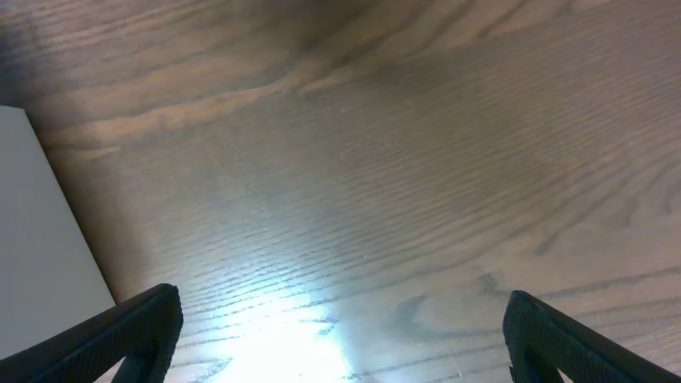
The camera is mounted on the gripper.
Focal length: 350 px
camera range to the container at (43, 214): 8.8 in
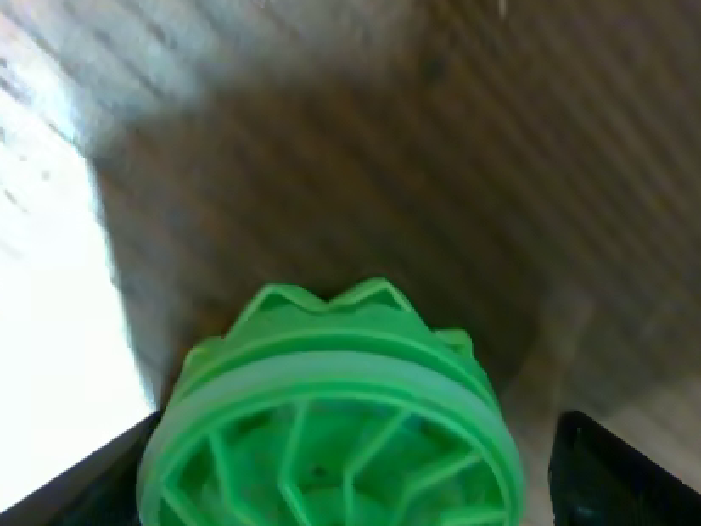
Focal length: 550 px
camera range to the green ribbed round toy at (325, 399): 2.6 in
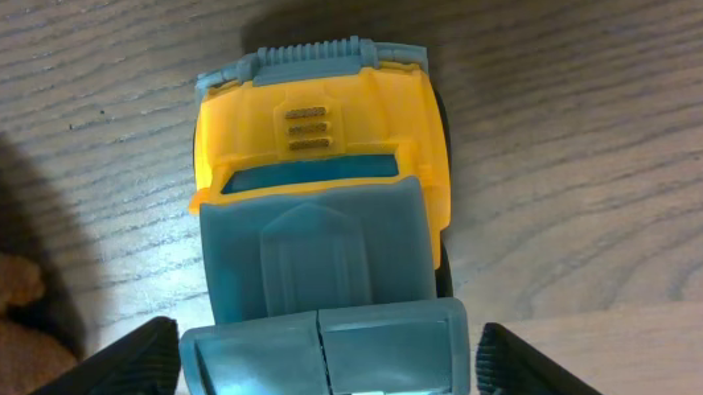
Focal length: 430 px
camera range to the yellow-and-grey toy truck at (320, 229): 2.8 in
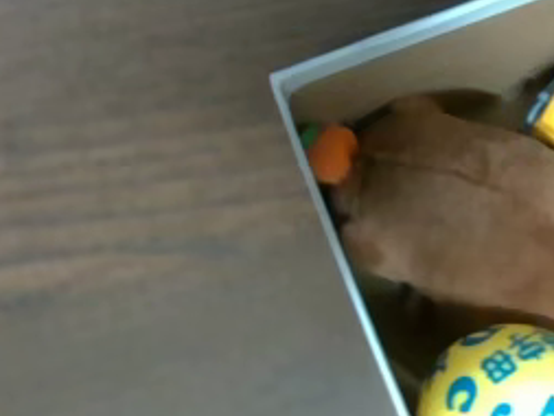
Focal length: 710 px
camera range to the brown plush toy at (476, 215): 9.0 in
